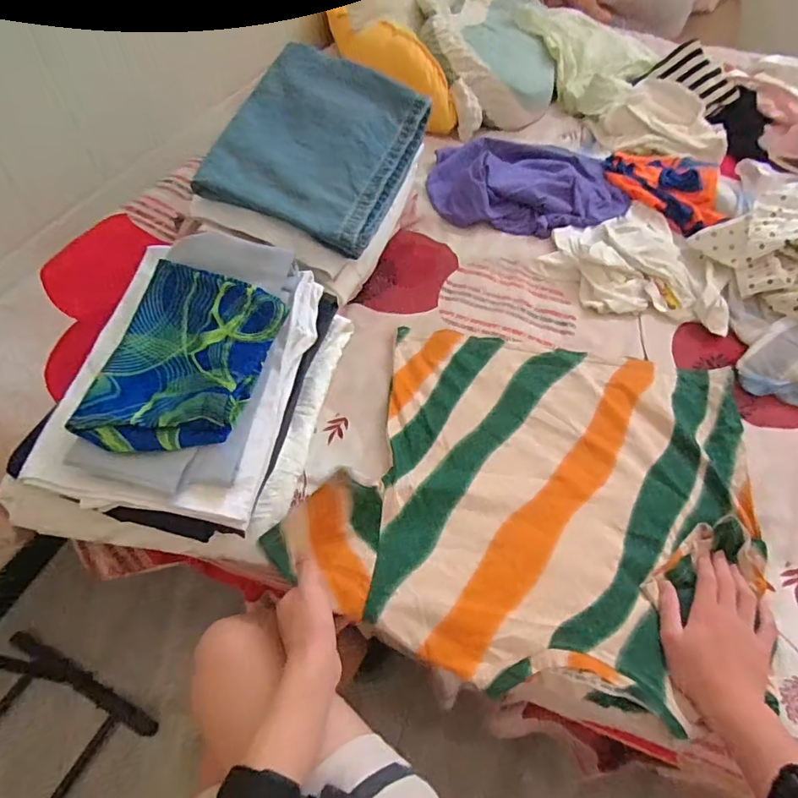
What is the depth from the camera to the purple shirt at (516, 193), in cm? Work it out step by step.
Opposite edges: (427, 176), (630, 202)
Real span across the view ≈ 39.8 cm
Apparent span = √((630 − 427)² + (202 − 176)²) = 205 px
Focal length ≈ 500 px
Depth = focal length × real span ÷ apparent span = 500 × 39.8 ÷ 205 = 97.1 cm
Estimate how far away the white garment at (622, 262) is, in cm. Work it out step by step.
Opposite edges: (539, 257), (724, 289)
Real span across the view ≈ 32.5 cm
Apparent span = √((724 − 539)² + (289 − 257)²) = 188 px
Depth = focal length × real span ÷ apparent span = 500 × 32.5 ÷ 188 = 86.4 cm
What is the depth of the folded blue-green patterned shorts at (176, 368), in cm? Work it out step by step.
Opposite edges: (229, 277), (128, 454)
Real span across the view ≈ 22.1 cm
Apparent span = √((229 − 128)² + (454 − 277)²) = 204 px
Depth = focal length × real span ÷ apparent span = 500 × 22.1 ÷ 204 = 54.2 cm
